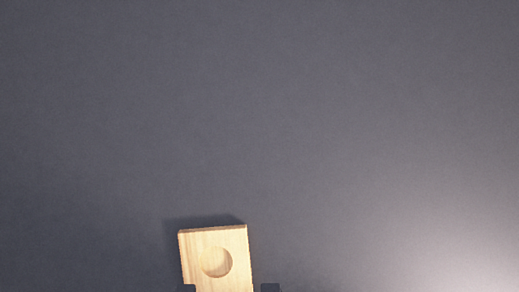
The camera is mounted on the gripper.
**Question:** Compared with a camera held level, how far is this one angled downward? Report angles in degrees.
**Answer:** About 83°

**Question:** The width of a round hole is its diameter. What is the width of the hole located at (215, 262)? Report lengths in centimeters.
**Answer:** About 3 cm

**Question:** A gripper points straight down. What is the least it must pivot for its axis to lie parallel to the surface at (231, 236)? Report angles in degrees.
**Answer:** About 90°

